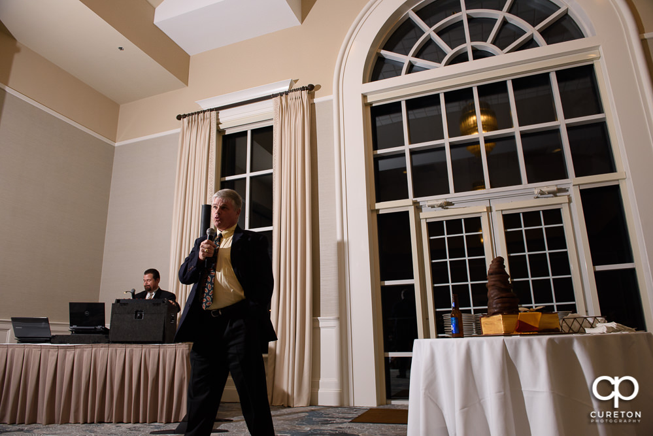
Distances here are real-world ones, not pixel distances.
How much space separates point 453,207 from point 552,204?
933mm

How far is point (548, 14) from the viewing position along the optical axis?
15.7ft

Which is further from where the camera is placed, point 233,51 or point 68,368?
point 233,51

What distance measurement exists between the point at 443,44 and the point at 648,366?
4.19 meters

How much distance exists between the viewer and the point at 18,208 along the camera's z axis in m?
5.19

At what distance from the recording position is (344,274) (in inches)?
186

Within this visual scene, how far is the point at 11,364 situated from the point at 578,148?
5504mm

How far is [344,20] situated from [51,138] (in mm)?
4041

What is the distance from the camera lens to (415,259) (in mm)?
4637

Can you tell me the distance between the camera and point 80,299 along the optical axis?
18.8 feet

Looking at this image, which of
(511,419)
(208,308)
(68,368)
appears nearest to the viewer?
(511,419)

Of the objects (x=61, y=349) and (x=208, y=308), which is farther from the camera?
(x=61, y=349)

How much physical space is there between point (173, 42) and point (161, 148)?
1499 millimetres

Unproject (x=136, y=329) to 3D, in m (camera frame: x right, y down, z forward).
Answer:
(-1.55, 0.90, 3.57)

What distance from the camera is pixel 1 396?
3.51m

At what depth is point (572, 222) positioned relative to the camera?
421 cm

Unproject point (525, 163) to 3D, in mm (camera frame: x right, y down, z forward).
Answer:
(2053, -559, 4516)

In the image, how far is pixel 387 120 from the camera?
5.23 metres

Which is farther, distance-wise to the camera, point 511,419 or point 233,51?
point 233,51

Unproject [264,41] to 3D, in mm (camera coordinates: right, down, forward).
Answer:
(-840, -2389, 5934)

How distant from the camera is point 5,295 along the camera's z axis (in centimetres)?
493

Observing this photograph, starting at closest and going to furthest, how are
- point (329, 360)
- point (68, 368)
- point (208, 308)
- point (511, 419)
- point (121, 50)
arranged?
point (511, 419), point (208, 308), point (68, 368), point (329, 360), point (121, 50)

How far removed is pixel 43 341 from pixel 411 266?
3.53 meters
